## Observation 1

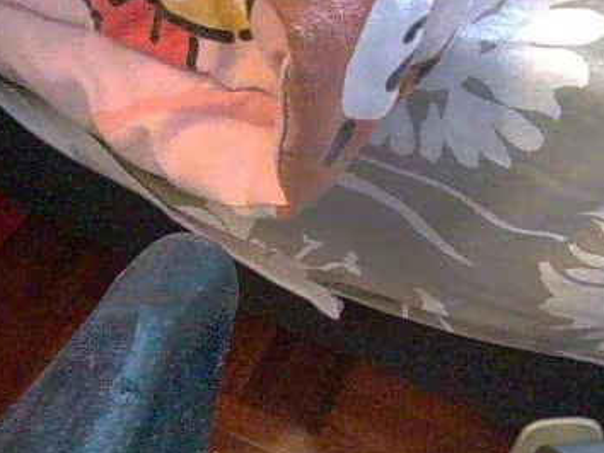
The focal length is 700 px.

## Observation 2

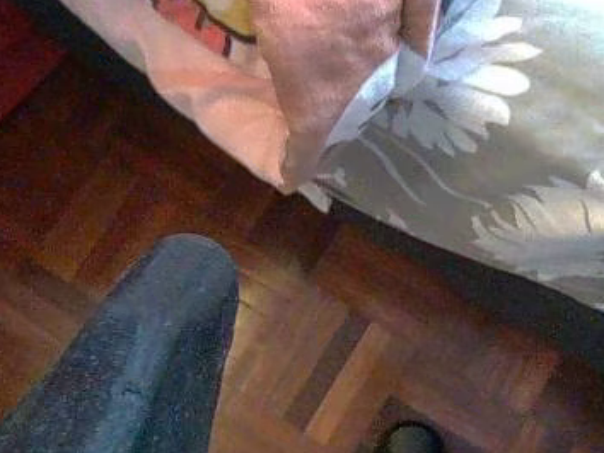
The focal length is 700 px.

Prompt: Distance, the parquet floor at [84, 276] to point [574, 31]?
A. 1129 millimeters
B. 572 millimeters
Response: B

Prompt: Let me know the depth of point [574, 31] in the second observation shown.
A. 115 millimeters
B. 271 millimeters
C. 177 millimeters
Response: B

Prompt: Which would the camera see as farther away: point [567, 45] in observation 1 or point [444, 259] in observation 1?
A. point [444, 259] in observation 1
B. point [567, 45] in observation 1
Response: A

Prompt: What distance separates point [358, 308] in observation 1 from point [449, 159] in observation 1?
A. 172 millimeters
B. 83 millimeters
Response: A

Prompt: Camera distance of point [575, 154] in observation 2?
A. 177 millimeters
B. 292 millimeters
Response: B

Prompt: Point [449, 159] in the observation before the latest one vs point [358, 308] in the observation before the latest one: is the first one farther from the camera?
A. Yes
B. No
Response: B

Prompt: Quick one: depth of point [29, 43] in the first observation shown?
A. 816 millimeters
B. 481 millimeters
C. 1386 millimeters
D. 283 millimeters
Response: D

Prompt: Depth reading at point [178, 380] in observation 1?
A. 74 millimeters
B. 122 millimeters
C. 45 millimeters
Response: A

